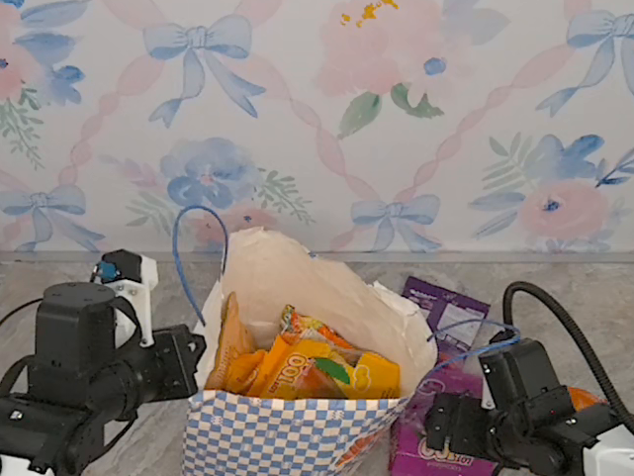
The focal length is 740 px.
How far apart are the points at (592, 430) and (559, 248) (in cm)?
69.7
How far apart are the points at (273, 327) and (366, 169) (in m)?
0.307
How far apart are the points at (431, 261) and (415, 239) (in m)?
0.047
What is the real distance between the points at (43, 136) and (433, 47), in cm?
57.6
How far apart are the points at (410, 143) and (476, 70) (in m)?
0.138
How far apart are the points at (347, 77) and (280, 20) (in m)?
0.122
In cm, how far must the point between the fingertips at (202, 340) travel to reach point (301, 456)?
16.3
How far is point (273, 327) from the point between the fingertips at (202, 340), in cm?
24.2
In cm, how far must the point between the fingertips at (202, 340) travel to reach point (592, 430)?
39.5
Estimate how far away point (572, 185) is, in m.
1.166
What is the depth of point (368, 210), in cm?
120.0
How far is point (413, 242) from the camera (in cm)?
125.4
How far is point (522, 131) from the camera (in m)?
1.095
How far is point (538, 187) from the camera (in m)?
1.170
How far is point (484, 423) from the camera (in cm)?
81.3
